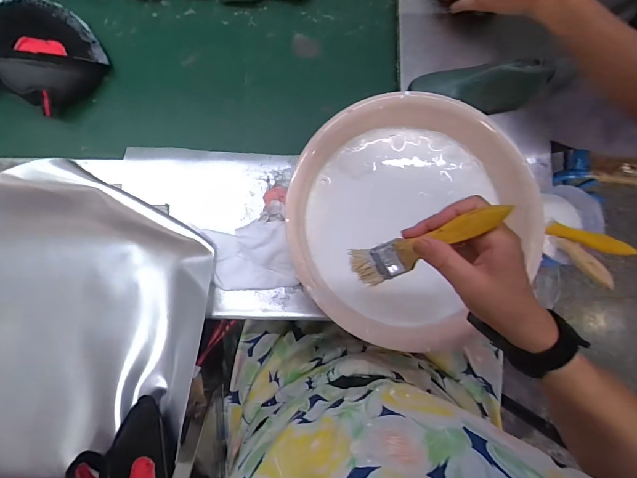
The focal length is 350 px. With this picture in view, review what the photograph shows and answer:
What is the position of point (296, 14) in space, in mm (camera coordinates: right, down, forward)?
(-38, -390, 611)

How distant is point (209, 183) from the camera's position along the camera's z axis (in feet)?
1.783

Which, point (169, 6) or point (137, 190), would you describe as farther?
point (169, 6)

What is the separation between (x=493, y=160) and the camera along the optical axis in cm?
49.0

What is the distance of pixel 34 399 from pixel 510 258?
0.614m

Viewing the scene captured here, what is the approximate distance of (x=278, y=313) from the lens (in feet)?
1.701

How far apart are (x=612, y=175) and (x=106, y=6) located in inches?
41.57

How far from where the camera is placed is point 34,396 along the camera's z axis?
48.3 centimetres

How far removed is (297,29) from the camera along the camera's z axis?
60.9cm

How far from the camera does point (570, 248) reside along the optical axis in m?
0.473

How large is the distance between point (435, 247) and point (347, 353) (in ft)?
0.993

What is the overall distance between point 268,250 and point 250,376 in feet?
0.636

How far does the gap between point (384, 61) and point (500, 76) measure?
0.190 m

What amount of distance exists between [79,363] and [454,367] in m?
0.542

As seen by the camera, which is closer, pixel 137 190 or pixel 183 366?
pixel 183 366

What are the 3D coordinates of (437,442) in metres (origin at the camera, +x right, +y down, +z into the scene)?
(0.088, 0.151, 0.261)

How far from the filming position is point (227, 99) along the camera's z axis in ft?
1.950

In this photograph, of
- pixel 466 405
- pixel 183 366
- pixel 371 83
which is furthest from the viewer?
pixel 371 83

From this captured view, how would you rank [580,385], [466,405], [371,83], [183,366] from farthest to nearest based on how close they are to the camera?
[371,83] > [466,405] > [183,366] > [580,385]

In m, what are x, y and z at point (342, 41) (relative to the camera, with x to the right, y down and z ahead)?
(0.041, -0.341, 0.607)

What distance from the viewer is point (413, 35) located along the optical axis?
0.587m

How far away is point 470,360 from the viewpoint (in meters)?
0.550

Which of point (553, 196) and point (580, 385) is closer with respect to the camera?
point (580, 385)
